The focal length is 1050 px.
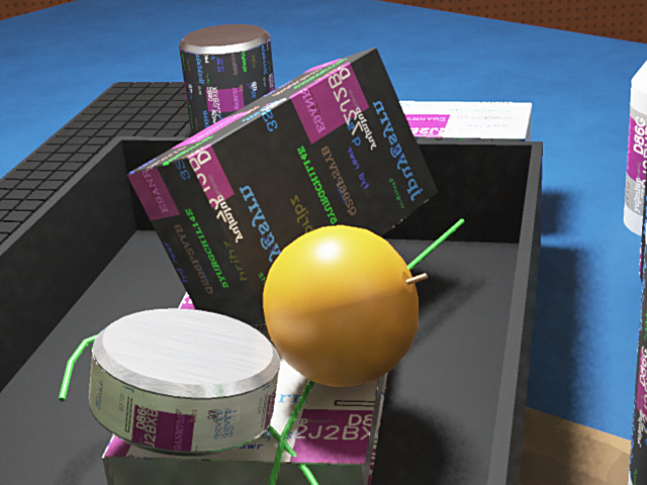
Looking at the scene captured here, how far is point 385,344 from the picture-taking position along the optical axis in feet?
1.613

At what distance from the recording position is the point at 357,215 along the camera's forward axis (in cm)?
60.7

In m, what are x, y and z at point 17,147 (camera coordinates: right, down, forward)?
(-0.282, -0.088, 0.972)

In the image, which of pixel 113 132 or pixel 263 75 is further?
pixel 113 132

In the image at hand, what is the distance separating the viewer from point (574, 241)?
2.371 ft

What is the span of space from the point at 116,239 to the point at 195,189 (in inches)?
8.77

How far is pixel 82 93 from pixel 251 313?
2.007 ft

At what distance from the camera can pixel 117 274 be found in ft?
2.365

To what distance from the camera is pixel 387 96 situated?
63.4 centimetres

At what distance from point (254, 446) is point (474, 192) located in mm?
279

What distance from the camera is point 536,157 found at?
2.182 ft

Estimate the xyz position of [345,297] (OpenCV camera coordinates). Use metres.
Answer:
(0.010, 0.025, 0.483)

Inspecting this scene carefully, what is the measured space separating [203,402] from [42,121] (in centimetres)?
65.6

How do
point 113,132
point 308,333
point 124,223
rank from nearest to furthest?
point 308,333, point 124,223, point 113,132

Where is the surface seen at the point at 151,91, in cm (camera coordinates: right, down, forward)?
(-16.9, -14.8, 103.1)

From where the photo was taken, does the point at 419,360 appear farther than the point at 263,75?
No

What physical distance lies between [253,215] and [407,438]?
0.461ft

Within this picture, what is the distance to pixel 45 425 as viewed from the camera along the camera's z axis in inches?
22.39

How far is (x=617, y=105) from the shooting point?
95.2 centimetres

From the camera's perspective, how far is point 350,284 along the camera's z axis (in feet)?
1.588

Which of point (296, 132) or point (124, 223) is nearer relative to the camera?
point (296, 132)

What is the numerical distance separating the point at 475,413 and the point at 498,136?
22.7 cm

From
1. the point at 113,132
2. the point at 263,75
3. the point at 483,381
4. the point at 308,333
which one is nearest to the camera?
the point at 308,333
